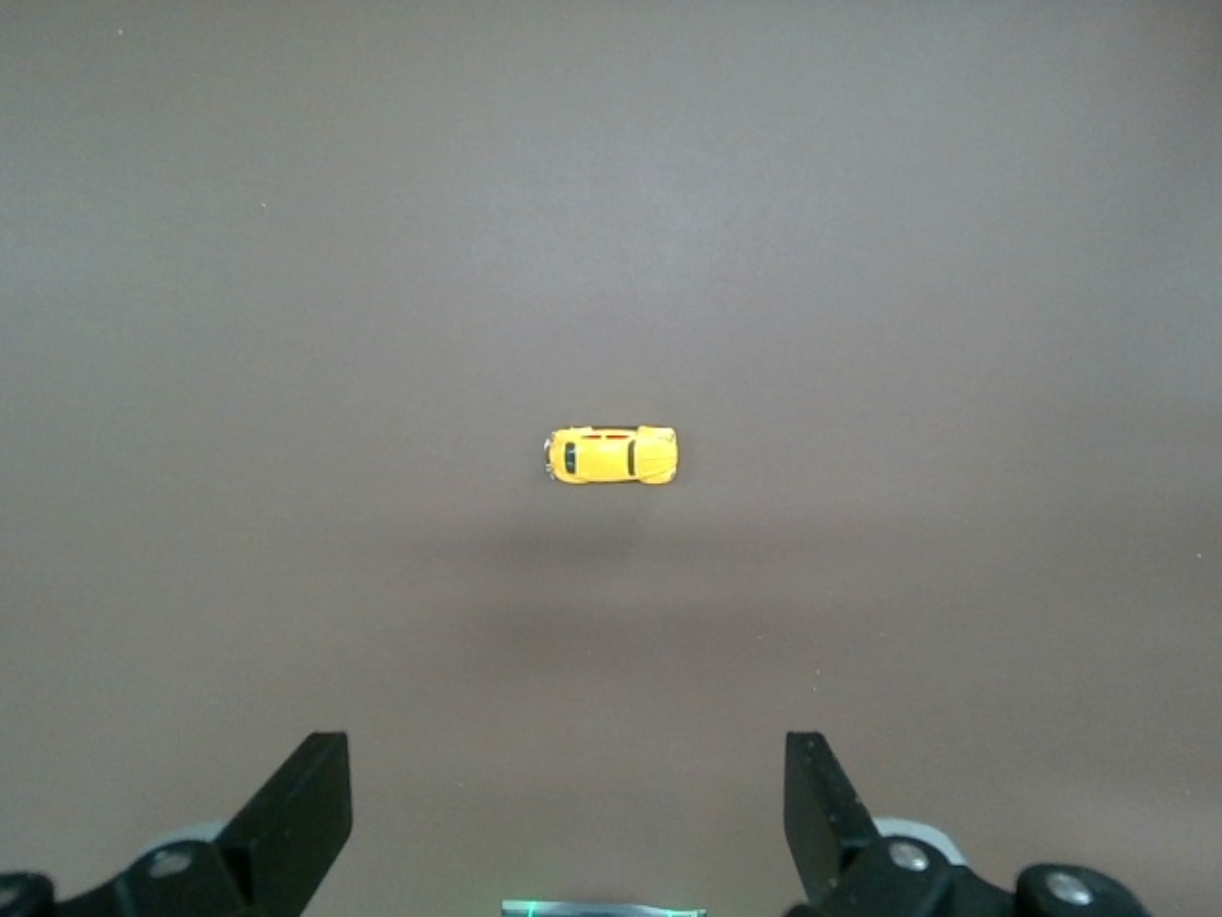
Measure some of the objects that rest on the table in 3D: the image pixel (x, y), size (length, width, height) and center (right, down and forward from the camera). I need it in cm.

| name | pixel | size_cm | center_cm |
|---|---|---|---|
| yellow toy car | [648, 455] | [10.6, 4.7, 3.3] | [0.0, -0.3, 61.8] |

